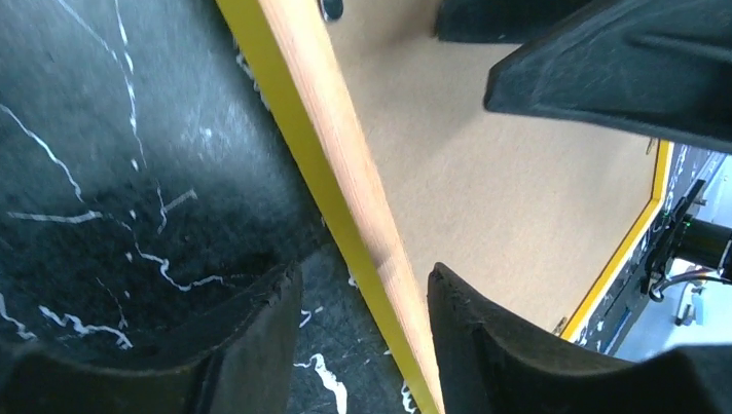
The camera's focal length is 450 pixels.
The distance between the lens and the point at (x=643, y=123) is 0.12 metres.
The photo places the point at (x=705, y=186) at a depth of 0.69 metres.
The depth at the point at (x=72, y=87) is 0.10 metres.
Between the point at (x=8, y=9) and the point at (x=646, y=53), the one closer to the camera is the point at (x=8, y=9).
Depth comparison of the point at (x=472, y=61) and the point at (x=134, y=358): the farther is the point at (x=472, y=61).
